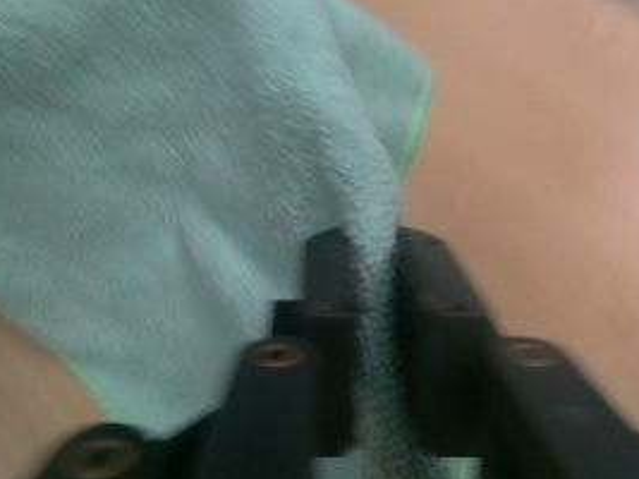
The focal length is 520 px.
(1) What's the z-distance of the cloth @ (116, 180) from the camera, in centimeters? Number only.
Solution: 16.0
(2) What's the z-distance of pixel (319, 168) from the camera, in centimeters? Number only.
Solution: 10.9
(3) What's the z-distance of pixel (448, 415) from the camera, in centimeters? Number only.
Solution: 7.4
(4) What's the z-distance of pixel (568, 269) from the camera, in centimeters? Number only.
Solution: 24.0
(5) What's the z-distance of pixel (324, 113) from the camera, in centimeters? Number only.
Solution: 11.3
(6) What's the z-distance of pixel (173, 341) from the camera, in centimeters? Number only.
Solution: 17.0
